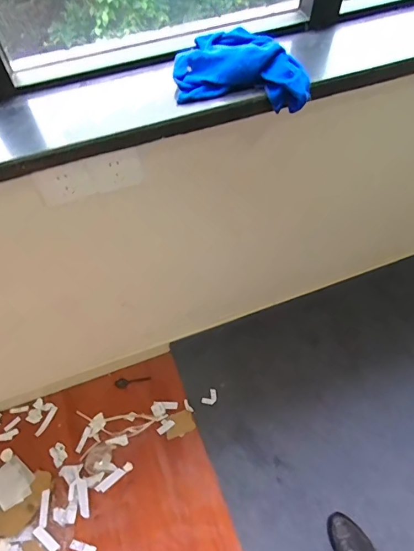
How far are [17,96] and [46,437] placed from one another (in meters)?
1.06

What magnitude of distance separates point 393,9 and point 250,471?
4.008 feet

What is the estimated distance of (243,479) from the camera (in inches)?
48.09

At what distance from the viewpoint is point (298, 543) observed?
1140mm

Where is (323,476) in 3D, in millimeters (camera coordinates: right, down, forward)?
(359, 619, 1234)

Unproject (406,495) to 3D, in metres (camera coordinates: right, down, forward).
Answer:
(0.595, 0.655, 1.194)

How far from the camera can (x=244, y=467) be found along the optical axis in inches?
48.78

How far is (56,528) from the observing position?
1159 mm

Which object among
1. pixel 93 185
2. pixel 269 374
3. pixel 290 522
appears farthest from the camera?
pixel 269 374

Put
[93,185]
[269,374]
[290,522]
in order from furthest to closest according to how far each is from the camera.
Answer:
[269,374]
[290,522]
[93,185]

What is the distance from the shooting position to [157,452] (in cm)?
126.4

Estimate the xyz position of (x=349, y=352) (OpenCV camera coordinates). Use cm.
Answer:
(50.9, 27.8, 143.5)

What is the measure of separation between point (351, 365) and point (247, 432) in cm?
44.4

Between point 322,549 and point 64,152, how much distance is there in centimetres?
122.2

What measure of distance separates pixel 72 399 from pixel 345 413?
0.92m

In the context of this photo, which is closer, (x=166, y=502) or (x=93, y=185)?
(x=93, y=185)

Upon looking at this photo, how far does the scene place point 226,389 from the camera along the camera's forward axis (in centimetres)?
135.4

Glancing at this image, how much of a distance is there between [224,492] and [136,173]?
0.99m

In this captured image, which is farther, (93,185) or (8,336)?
(8,336)

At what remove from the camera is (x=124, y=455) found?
49.77 inches

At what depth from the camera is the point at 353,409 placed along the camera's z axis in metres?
1.34

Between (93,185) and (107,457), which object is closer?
(93,185)

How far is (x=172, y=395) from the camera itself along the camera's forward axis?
4.414ft
